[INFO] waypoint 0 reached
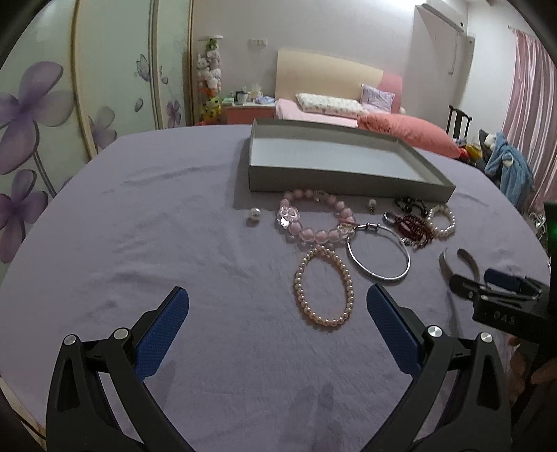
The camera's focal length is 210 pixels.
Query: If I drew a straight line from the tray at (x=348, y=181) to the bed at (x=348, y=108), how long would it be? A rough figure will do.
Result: ~1.81 m
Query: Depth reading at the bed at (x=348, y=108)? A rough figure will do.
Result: ~1.65 m
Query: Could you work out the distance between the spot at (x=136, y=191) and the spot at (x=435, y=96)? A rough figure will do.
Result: ~3.26 m
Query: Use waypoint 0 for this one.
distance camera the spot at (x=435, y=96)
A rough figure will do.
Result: ~1.87 m
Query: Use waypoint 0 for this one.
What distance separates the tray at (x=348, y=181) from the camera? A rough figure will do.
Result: ~0.24 m
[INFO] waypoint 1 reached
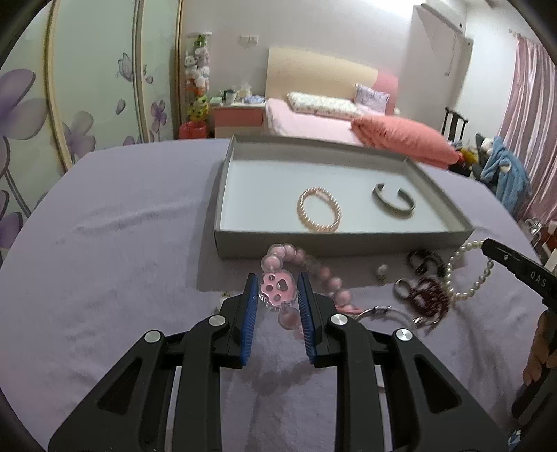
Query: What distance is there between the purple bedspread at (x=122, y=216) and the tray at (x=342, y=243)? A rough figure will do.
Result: ~0.23 m
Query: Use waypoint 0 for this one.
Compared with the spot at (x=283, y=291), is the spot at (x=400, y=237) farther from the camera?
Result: yes
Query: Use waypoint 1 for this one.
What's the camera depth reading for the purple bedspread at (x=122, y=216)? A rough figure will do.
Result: ~0.20 m
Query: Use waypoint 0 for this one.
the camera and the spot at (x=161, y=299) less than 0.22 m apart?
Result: yes
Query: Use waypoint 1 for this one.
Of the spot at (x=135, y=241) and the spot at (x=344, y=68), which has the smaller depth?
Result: the spot at (x=135, y=241)
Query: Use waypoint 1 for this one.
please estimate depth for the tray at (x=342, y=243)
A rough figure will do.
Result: ~0.18 m
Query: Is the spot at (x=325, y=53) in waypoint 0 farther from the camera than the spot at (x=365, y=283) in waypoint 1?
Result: yes
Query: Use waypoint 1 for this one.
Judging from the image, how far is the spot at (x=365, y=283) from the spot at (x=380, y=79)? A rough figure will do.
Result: ~2.47 m
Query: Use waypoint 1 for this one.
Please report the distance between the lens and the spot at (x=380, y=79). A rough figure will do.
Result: ~1.73 m
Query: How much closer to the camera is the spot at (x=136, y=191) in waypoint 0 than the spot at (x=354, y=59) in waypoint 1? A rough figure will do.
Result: 1.39 m
